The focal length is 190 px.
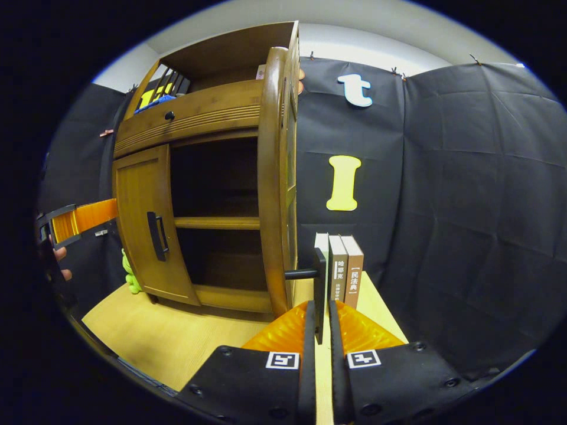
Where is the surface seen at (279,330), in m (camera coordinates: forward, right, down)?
(0.087, -0.005, 0.074)

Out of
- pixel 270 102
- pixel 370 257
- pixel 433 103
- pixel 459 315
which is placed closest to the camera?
pixel 270 102

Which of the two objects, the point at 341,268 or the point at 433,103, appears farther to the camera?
the point at 433,103

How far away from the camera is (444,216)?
2.054 feet

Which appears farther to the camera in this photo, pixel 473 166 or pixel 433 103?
pixel 433 103

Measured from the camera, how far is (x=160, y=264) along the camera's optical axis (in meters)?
0.45

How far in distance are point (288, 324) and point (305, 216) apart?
2.947 feet

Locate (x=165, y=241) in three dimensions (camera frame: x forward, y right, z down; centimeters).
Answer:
(42.0, -31.0, 7.9)

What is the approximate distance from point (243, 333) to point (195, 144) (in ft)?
1.96

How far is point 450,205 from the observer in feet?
1.94

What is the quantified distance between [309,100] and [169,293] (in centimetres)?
112.4

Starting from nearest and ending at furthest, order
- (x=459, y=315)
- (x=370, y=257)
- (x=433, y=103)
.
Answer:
(x=459, y=315) < (x=433, y=103) < (x=370, y=257)

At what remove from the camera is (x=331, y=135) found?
0.87 meters

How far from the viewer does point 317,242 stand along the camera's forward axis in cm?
57.0

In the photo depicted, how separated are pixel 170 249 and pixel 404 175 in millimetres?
1128

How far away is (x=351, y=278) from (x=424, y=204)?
647 mm

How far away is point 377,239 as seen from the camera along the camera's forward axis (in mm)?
999

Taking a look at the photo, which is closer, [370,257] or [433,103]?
[433,103]

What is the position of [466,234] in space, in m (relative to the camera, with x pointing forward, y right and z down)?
(0.493, 0.731, 0.097)

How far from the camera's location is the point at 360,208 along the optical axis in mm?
960

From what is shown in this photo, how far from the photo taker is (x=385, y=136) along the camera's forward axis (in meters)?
0.86

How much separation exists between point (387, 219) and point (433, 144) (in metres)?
0.55

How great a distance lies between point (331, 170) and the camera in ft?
3.01
